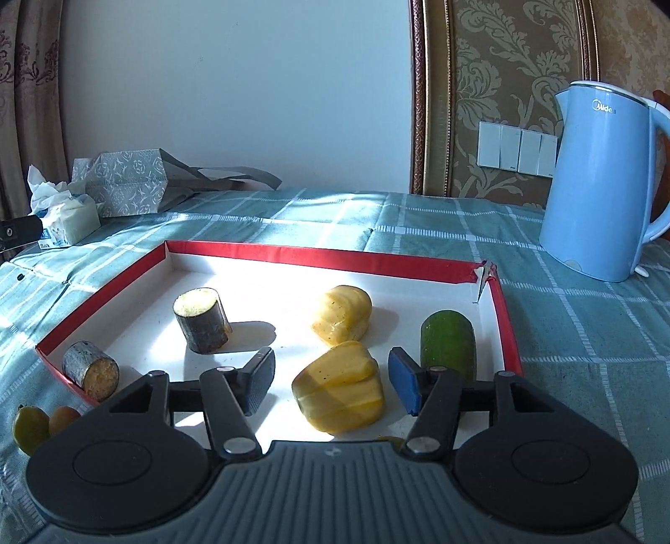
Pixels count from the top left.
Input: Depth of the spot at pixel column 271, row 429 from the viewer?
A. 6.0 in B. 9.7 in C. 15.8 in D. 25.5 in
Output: A
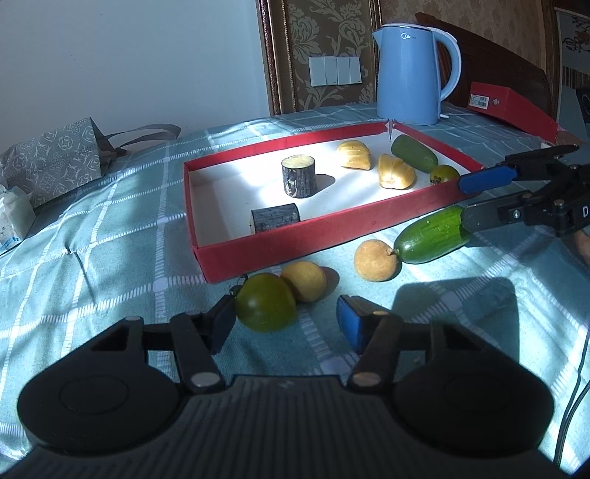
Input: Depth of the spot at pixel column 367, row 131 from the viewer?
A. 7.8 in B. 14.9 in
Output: B
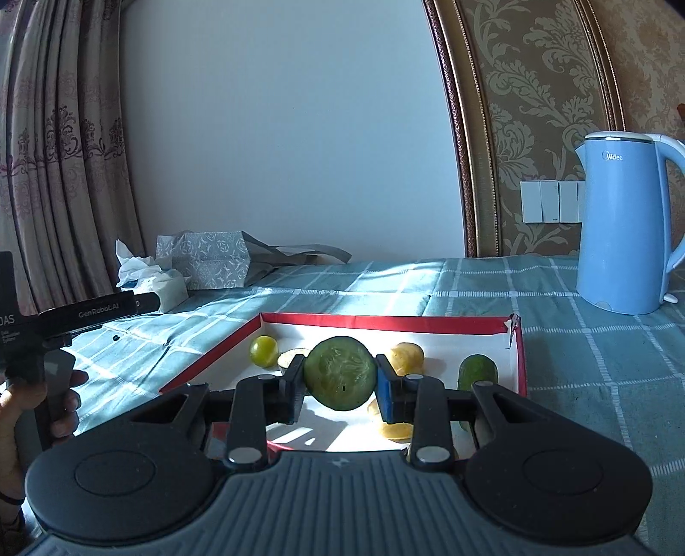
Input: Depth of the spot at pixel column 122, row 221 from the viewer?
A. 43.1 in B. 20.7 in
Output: A
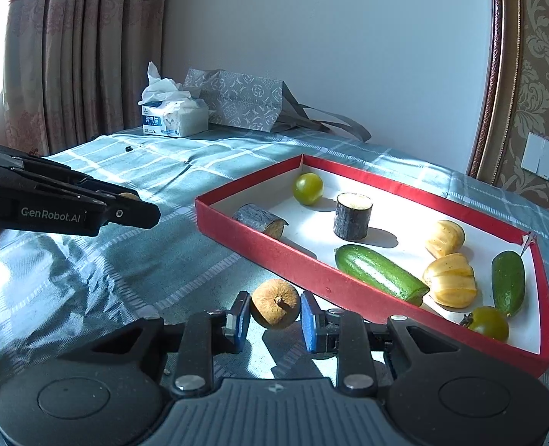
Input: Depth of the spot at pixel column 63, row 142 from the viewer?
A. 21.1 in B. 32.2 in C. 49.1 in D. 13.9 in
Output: B
